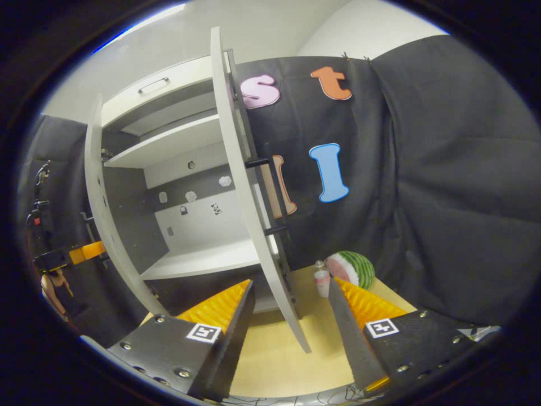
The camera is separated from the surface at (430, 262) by 26 inches.
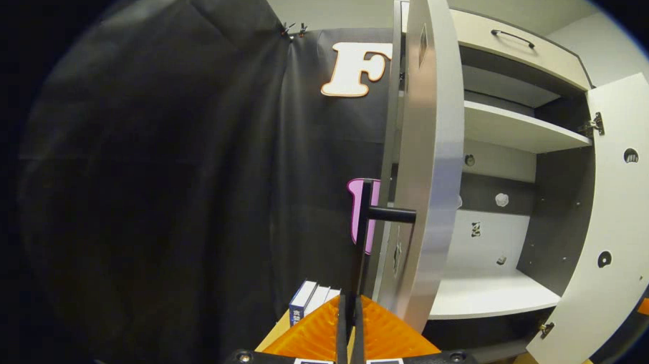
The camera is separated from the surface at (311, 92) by 10 inches.
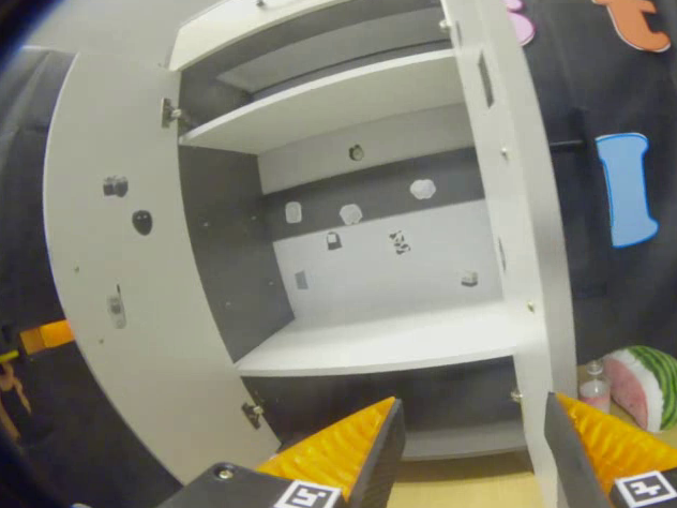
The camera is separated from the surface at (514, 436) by 18 inches.
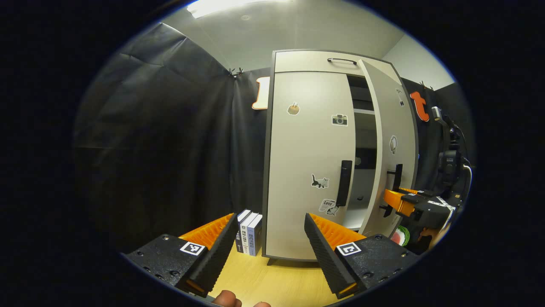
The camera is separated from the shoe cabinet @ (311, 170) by 14 inches.
